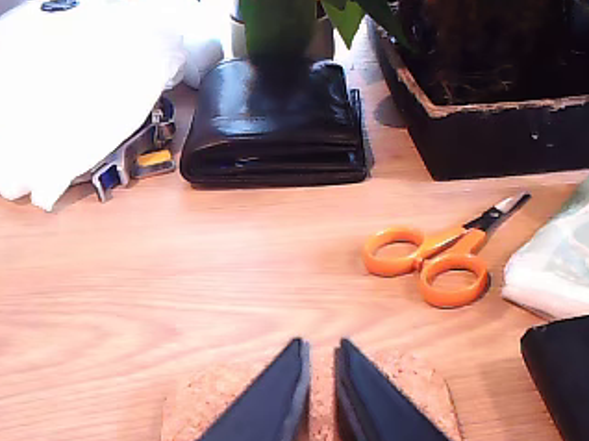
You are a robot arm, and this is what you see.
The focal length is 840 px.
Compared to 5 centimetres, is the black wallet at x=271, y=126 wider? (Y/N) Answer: Y
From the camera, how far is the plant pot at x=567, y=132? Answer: roughly 41.0 centimetres
